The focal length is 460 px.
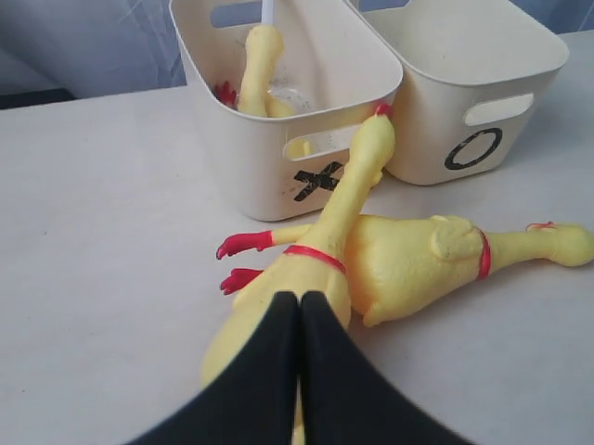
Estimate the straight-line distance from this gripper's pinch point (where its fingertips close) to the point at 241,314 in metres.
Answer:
0.18

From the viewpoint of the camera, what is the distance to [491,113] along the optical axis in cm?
46.1

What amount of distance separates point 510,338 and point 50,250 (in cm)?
42.5

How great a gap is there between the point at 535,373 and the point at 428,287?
0.397ft

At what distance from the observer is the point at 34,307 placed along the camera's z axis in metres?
0.40

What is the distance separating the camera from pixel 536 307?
423mm

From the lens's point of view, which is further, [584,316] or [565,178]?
[565,178]

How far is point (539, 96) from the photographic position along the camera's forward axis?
1.513 feet

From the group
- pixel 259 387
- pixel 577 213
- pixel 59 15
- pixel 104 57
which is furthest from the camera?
pixel 104 57

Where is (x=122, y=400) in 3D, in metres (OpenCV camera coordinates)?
(-0.131, 0.151, 0.350)

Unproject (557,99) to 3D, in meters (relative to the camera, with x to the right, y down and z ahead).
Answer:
(0.367, -0.143, 0.648)

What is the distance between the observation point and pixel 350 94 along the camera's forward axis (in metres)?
0.51

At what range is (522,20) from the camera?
50.3 cm

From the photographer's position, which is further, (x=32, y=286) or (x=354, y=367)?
(x=32, y=286)

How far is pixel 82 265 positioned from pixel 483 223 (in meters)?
0.40

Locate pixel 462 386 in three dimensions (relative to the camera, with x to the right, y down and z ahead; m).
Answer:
(0.134, 0.149, 0.371)

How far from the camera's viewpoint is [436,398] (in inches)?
14.31

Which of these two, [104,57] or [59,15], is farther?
[104,57]

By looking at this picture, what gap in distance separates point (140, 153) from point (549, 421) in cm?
47.1

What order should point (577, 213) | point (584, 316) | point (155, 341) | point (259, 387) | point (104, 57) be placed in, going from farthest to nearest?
point (104, 57) → point (577, 213) → point (584, 316) → point (155, 341) → point (259, 387)

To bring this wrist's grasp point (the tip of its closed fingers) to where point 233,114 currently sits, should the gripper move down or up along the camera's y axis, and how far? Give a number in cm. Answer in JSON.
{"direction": "up", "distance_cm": 10.1}

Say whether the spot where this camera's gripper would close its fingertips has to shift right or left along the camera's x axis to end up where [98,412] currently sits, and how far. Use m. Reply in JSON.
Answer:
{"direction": "left", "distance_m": 0.148}

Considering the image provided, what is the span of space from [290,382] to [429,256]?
300mm

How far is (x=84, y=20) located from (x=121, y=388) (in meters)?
0.55

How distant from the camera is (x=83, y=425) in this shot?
1.103ft

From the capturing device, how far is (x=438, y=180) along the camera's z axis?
51.0cm

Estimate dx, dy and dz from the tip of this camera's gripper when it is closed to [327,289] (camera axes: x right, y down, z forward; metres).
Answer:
(0.019, 0.027, 0.184)
